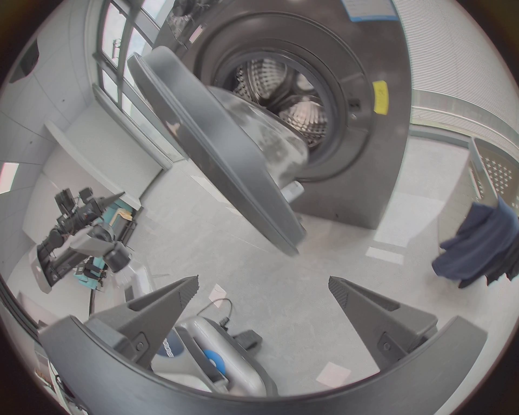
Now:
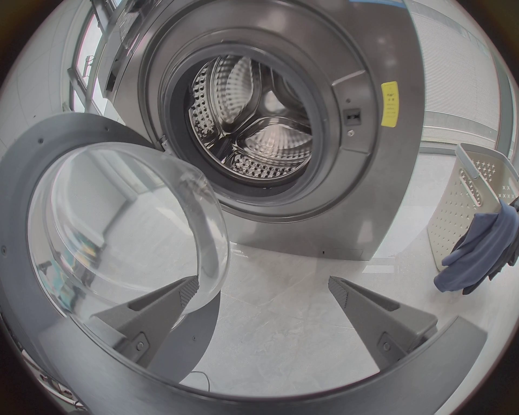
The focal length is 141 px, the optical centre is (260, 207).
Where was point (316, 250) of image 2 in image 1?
[331, 213]
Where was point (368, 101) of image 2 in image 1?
[365, 95]
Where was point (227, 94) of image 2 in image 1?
[264, 77]
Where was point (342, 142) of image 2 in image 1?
[348, 123]
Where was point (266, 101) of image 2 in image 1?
[298, 80]
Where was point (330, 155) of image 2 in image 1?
[339, 131]
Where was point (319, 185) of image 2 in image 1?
[332, 154]
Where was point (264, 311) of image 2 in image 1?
[281, 260]
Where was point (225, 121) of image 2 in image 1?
[261, 97]
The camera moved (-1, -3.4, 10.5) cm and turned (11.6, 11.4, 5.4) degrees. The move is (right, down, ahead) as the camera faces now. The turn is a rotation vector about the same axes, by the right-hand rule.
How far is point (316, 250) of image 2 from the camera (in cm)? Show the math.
Same point in image 1: (331, 213)
Lens distortion: too large to triangulate
Depth ≈ 43.5 cm
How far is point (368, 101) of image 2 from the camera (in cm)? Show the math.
Same point in image 1: (365, 95)
Lens distortion: too large to triangulate
Depth ≈ 11.1 cm
